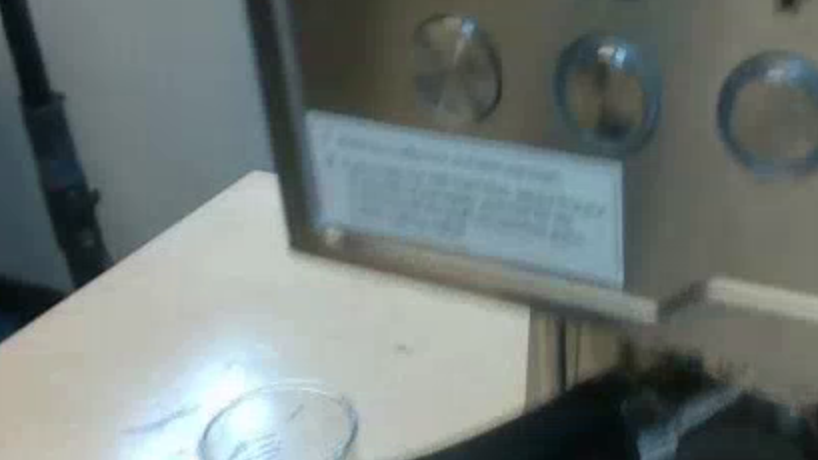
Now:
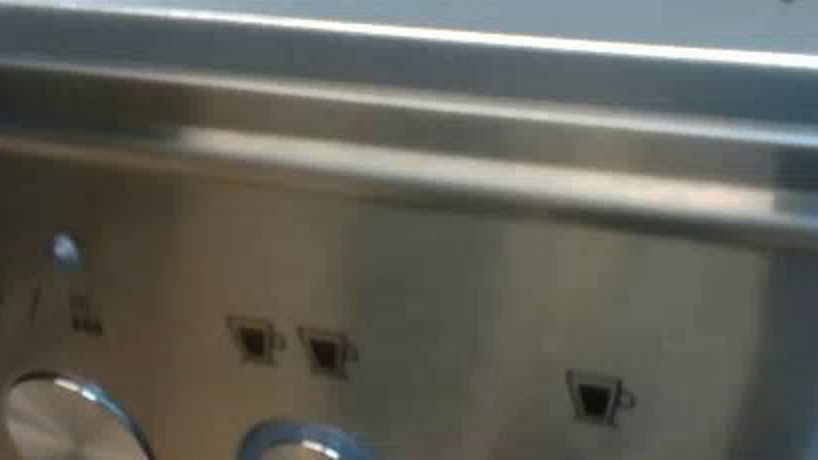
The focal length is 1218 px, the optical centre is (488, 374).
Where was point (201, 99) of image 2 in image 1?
out of view
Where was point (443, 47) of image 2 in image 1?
out of view
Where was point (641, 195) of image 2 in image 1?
out of view
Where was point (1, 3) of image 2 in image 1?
out of view
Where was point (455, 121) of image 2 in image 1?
out of view
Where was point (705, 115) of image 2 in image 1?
out of view
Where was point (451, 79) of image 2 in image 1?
out of view
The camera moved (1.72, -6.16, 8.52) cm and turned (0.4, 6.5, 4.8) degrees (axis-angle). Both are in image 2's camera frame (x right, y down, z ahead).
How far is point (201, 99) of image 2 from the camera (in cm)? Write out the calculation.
Match in image 1: out of view, so can't triangulate
Depth ~ 10.9 cm
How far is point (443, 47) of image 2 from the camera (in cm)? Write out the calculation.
Match in image 1: out of view, so can't triangulate
Depth ~ 10.1 cm
